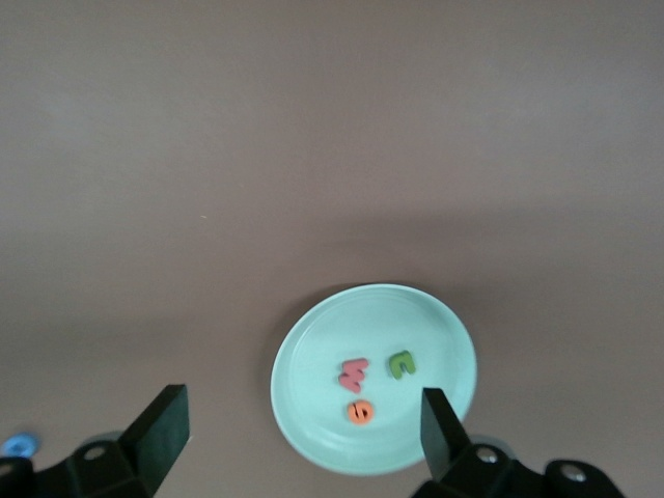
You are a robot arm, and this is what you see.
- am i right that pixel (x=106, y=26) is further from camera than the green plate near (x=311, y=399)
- no
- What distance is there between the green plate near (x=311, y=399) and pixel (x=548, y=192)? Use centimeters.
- about 30.6cm
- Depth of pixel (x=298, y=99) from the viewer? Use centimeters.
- about 34.2cm
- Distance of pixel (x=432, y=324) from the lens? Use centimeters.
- about 39.0cm
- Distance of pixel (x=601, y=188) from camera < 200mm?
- no
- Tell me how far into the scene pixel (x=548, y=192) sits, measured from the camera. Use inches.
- about 15.2in
